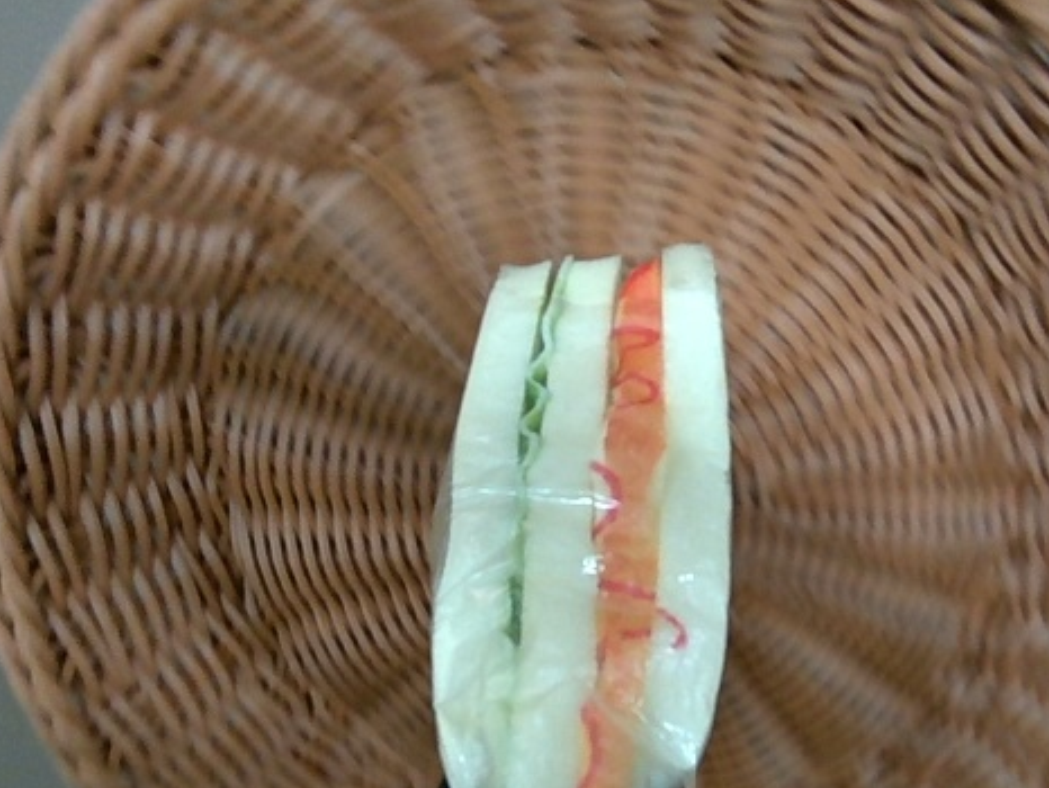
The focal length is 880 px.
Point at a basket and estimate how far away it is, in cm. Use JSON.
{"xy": [993, 444], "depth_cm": 22.6}
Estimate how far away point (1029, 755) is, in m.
0.219
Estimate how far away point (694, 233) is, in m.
0.216
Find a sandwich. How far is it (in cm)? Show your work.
Pixel: (584, 624)
Opposite edges: (433, 636), (725, 636)
Apparent size = 725 - 433 = 292 px
True size ~ 4.6 cm
Distance = focal length * true size / apparent size = 880 * 4.6 / 292 = 13.9 cm
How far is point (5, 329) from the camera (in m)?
0.186
